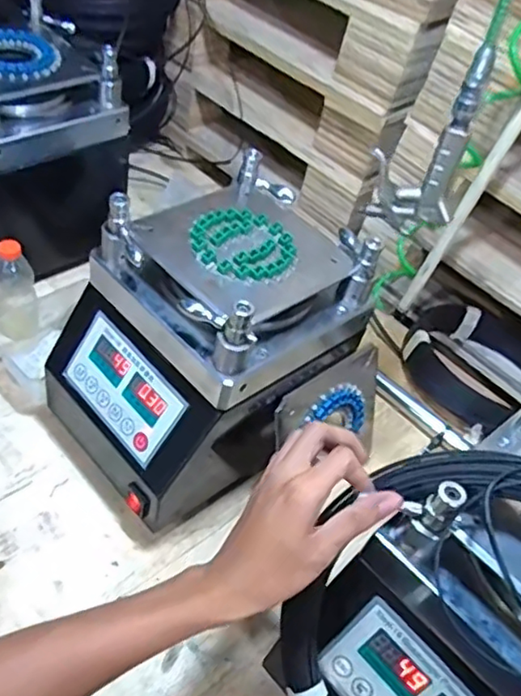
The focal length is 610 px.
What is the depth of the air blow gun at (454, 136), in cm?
58.5
